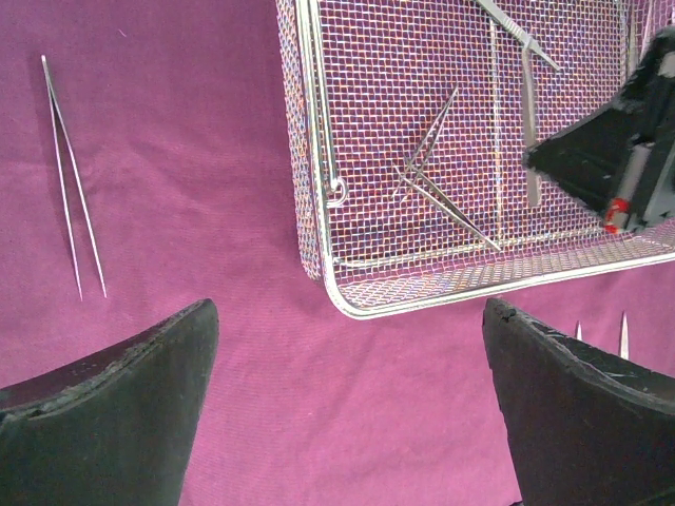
Let me know the depth of the spot at pixel <359, 236>.
Answer:
Roughly 32.2 centimetres.
Is the spot at pixel <502, 211> less than 20 centimetres out from the lens? Return a boolean.
Answer:
false
Tell me the distance from the camera to the spot at pixel <21, 98>.
Answer:
24.4 centimetres from the camera.
Estimate the camera's range to the spot at pixel <160, 105>.
Answer:
Estimated at 26.9 centimetres.
Estimate the extra distance from the camera to the spot at pixel <562, 20> compared with the spot at pixel <206, 467>.
Answer:
Close to 7.0 centimetres.
What's the z-distance of the spot at pixel <19, 386> from the camera?
Answer:
Somewhere near 8.3 centimetres.
Distance between the spot at pixel <19, 386> and the spot at pixel <21, 98> please
Answer:
~22.1 centimetres
